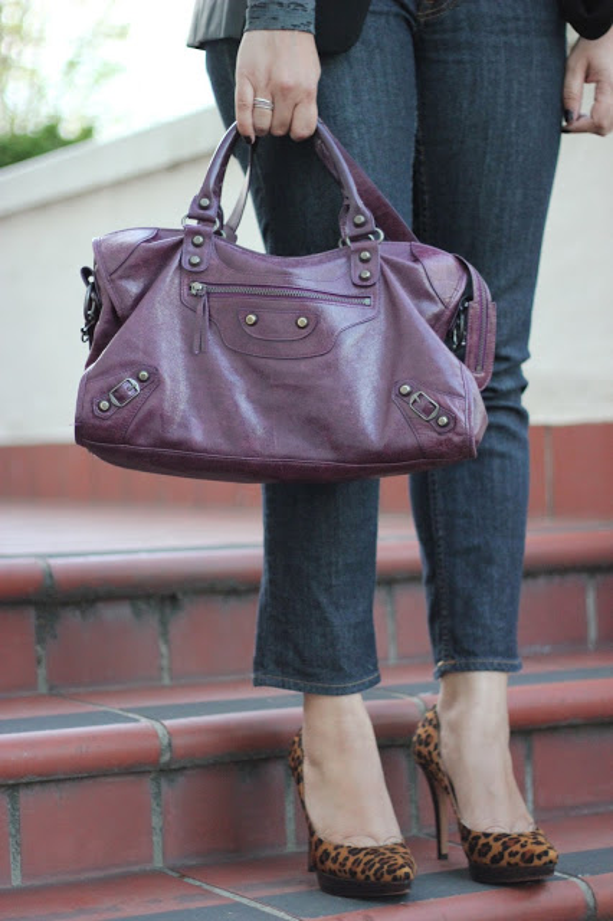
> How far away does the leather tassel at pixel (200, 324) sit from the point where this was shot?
170.6cm
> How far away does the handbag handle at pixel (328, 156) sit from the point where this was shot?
172.8cm
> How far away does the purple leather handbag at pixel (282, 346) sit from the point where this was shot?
170.7cm
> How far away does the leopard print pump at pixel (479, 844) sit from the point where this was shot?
184.1cm
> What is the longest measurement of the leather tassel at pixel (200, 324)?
5.7cm
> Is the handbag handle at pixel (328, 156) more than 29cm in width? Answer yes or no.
no
